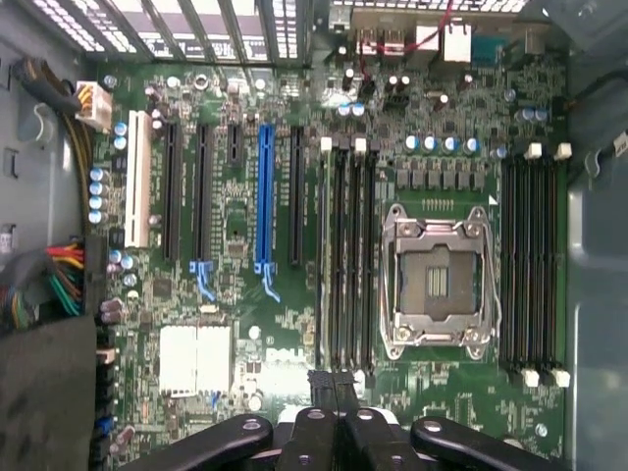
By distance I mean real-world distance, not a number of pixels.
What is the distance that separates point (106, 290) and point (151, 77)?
0.478 ft

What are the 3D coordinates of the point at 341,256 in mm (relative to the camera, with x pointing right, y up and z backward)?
(19, -11, -257)

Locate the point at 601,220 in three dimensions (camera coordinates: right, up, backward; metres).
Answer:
(0.180, 0.012, -0.239)

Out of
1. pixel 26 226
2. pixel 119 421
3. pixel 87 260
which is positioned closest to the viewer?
pixel 26 226

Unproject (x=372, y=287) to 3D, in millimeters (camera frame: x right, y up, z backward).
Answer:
(39, -31, -257)

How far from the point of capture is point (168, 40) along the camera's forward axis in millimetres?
231

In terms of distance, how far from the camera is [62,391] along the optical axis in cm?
19.6

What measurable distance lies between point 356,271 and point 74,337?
0.17 meters

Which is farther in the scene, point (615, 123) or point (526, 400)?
point (526, 400)

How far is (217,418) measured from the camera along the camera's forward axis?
25.4cm

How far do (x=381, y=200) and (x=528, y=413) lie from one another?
17.7 centimetres

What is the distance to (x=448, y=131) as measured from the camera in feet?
0.86

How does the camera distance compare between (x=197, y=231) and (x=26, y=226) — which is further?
(x=197, y=231)

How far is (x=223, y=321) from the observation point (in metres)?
0.25

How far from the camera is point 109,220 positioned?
254 millimetres

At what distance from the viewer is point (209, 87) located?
0.849 feet

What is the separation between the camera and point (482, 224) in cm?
25.8

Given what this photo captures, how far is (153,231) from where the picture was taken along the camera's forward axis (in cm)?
25.5

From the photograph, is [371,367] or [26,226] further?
[371,367]

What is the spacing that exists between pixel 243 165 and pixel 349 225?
3.20 inches

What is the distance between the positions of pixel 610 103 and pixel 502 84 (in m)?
0.07

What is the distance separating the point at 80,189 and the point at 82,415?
0.455 feet

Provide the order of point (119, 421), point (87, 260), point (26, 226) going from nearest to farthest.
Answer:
point (26, 226), point (87, 260), point (119, 421)
